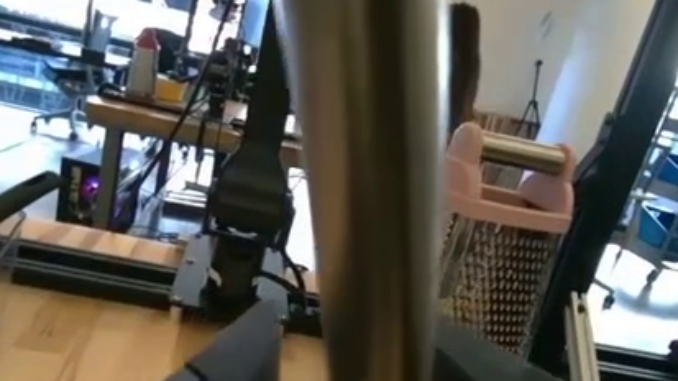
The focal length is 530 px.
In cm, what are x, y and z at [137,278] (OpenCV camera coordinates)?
(-22.7, 9.8, 57.5)

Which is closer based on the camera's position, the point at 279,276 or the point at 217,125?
the point at 279,276

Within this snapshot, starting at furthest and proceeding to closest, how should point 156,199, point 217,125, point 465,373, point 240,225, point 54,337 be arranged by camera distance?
point 156,199
point 217,125
point 240,225
point 54,337
point 465,373

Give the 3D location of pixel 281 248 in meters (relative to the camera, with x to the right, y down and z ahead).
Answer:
(-0.066, 0.066, 0.595)

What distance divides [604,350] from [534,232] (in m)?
0.320

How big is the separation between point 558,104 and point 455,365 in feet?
16.708

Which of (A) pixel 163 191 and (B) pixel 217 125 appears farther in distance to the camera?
(A) pixel 163 191

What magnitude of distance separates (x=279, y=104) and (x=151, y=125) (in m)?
1.466

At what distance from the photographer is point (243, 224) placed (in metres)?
0.519

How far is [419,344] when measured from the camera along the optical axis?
0.217 feet

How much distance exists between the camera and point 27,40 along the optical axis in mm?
4113

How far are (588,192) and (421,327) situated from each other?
57.2 centimetres

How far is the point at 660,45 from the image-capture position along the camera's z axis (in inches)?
21.50

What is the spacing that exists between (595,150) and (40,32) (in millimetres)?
4649

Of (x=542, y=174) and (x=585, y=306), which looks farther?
(x=585, y=306)

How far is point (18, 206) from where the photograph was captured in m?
0.421

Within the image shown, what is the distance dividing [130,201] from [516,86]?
137.77 inches

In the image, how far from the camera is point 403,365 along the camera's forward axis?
6.6cm

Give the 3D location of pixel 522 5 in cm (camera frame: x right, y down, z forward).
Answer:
(147.8, -149.0, 457.7)

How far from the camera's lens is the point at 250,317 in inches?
3.64

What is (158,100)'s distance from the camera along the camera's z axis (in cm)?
203.1

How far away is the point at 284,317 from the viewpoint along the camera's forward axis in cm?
55.7

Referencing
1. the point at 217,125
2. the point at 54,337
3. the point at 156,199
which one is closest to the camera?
the point at 54,337
